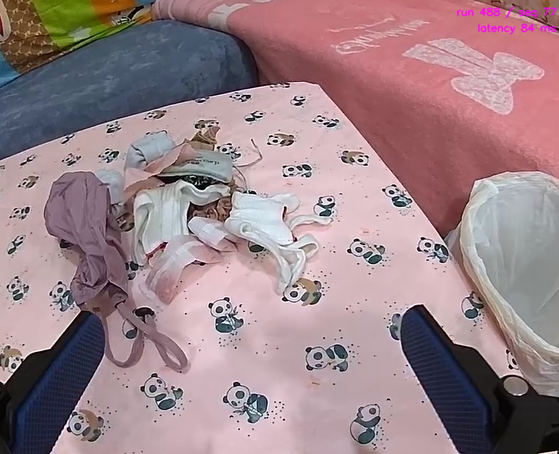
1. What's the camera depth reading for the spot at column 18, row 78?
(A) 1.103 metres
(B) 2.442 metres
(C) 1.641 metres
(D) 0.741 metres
D
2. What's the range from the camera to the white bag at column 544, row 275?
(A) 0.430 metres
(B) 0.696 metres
A
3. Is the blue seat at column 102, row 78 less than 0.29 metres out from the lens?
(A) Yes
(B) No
B
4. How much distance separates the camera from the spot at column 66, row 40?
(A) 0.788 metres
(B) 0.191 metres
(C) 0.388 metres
A
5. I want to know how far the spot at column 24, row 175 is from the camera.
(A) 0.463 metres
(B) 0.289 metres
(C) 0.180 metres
A
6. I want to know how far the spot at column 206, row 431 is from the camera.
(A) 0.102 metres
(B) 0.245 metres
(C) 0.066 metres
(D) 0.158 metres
B
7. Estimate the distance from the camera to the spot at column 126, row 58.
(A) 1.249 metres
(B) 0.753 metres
B
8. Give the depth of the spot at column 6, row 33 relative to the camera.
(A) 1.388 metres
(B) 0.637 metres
B
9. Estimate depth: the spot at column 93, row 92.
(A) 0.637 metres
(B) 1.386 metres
A
